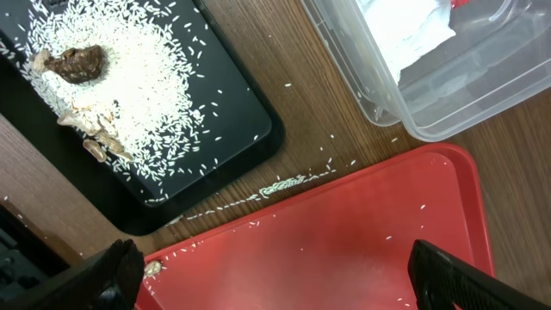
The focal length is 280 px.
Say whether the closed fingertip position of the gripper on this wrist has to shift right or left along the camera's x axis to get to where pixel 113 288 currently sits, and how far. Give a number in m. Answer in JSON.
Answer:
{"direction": "left", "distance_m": 0.047}

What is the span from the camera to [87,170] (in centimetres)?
26.3

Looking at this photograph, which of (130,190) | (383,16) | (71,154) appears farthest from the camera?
(130,190)

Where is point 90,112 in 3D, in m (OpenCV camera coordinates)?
(-0.176, -0.041, 0.263)

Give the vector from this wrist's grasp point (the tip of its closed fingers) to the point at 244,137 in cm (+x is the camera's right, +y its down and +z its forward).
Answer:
(-3.0, -5.2, 18.2)

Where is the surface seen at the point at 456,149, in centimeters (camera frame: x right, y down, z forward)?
(18.4, -0.7, 28.2)

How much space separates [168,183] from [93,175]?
0.225 ft

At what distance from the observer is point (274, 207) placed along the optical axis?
30.5 cm

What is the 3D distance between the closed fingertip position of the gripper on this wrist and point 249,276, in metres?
0.27

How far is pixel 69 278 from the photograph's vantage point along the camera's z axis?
0.216 ft

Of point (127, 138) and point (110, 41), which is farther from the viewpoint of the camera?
point (127, 138)

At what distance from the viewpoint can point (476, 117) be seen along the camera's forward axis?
0.581ft

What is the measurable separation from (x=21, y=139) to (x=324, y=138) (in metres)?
0.30

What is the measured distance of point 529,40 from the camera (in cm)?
24.9

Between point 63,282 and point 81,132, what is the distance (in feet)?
0.83

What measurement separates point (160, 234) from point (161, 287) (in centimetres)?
7.4

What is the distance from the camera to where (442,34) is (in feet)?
0.80

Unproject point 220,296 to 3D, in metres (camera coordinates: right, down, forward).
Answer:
(-0.069, 0.174, 0.344)

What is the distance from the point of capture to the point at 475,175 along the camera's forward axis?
28.9cm

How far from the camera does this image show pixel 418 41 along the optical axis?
24.3 cm

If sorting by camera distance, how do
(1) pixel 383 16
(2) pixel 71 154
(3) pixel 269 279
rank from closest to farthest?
1. (1) pixel 383 16
2. (2) pixel 71 154
3. (3) pixel 269 279

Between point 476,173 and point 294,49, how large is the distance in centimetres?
22.6

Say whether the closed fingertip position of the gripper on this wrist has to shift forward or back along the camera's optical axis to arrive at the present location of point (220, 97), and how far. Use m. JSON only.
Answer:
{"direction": "forward", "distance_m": 0.168}

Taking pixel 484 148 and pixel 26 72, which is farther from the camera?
pixel 484 148

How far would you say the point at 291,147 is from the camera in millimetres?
286

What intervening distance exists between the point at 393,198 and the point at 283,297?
182 millimetres
